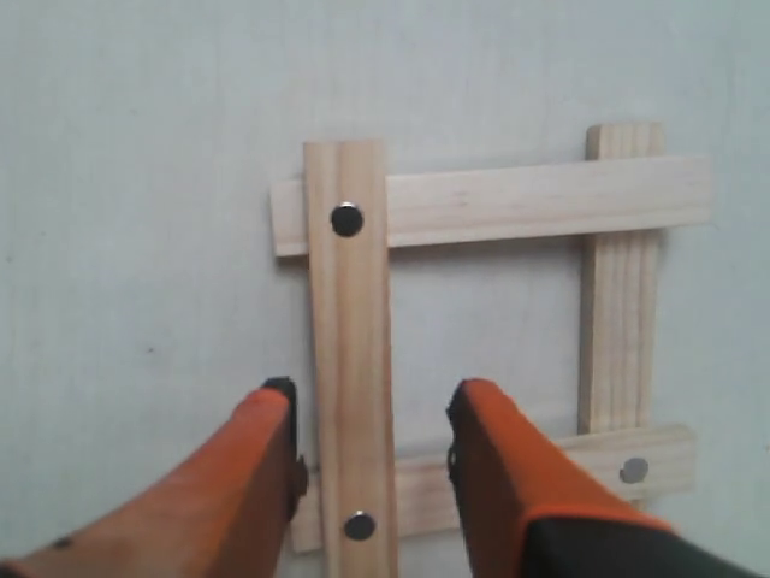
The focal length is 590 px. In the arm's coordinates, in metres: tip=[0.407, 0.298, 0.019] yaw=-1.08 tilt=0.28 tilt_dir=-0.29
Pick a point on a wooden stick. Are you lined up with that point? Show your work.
Wooden stick: at (343, 171)
Where the gripper would land: (368, 396)
Gap right in the image ≈ -0.005 m
Gap up in the image ≈ 0.049 m
Image right, in the arm's axes = (cos(yaw), sin(yaw)) = (cos(-1.08), sin(-1.08)) = (0.471, -0.882)
Image up, in the arm's axes = (-sin(yaw), cos(yaw)) = (0.882, 0.471)
Move = gap right × image right + gap up × image up = -0.005 × (0.471, -0.882) + 0.049 × (0.882, 0.471) = (0.041, 0.027) m
Target = tip + move = (0.407, 0.298) + (0.041, 0.027) = (0.448, 0.325) m
Length of the move = √(0.041² + 0.027²) = 0.049 m
Lined up (within 0.02 m)? 0.049 ≥ 0.02, so no
